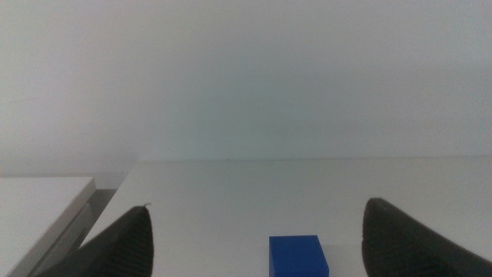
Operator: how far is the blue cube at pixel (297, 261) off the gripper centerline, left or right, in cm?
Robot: 4.5 centimeters right
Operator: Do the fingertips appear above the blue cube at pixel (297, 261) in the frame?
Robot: yes
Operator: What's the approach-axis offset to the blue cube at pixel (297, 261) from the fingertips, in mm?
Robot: 167 millimeters
